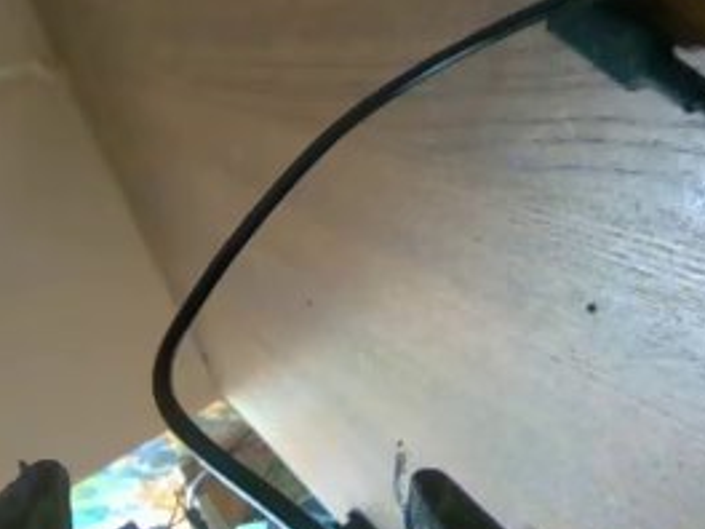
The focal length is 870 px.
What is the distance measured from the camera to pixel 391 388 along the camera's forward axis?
403mm

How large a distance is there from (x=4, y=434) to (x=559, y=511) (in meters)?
0.666

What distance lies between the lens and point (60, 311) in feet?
2.704

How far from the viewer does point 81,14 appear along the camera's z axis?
0.593 meters

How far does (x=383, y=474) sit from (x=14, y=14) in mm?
529

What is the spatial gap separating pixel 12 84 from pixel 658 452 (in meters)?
0.683

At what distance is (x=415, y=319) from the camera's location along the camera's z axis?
331mm

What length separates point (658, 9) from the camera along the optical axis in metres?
0.155

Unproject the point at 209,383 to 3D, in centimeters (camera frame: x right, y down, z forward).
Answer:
(-15.7, 12.8, 94.0)

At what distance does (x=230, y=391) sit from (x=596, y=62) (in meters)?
0.744

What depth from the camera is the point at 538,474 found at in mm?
308

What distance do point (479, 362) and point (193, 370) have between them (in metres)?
0.665

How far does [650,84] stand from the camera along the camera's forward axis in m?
0.165

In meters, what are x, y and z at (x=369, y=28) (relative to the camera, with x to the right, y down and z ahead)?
(0.005, -0.068, 0.246)

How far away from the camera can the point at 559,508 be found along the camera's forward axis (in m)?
0.308

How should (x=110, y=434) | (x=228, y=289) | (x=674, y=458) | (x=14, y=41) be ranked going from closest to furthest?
(x=674, y=458), (x=228, y=289), (x=14, y=41), (x=110, y=434)

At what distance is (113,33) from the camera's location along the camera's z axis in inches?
20.76

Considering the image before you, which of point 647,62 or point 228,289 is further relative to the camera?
point 228,289

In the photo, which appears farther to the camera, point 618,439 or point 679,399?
point 618,439

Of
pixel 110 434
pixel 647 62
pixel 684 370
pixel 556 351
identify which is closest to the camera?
pixel 647 62

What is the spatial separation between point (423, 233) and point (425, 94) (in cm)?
6.1

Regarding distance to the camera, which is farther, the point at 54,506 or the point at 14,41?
the point at 14,41

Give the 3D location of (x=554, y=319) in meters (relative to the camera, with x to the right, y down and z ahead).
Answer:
(0.053, 0.014, 0.244)
